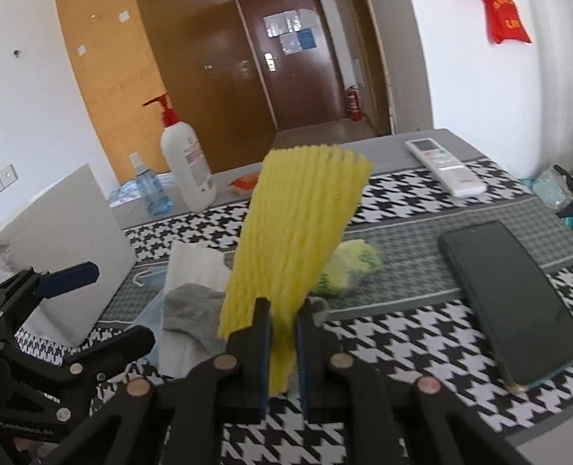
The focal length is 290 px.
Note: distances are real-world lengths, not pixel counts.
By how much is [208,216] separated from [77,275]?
0.839 feet

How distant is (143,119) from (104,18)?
68.7 centimetres

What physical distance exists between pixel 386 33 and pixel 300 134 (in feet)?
6.972

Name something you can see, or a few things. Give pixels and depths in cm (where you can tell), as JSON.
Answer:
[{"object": "houndstooth cloth", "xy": [398, 334], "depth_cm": 18.2}, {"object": "yellow foam net sleeve", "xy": [295, 236]}, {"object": "pump bottle", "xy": [185, 167], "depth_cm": 40.4}]

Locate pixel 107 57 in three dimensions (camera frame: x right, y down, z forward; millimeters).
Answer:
(-982, -967, 1125)

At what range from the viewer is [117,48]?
1097mm

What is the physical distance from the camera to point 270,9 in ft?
9.223

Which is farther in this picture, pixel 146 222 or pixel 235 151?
pixel 235 151

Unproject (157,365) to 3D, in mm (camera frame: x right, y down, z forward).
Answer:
(-105, 109, 199)

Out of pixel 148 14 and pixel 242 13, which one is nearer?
pixel 148 14

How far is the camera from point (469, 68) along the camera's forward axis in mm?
940

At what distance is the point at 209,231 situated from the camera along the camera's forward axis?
0.383 meters

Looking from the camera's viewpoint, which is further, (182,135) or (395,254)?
(182,135)

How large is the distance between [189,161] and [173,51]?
1425 mm

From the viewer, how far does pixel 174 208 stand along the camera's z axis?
493 mm

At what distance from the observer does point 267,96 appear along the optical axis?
3513 millimetres

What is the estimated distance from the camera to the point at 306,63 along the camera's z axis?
3214mm

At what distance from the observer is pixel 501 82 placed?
3.063 feet
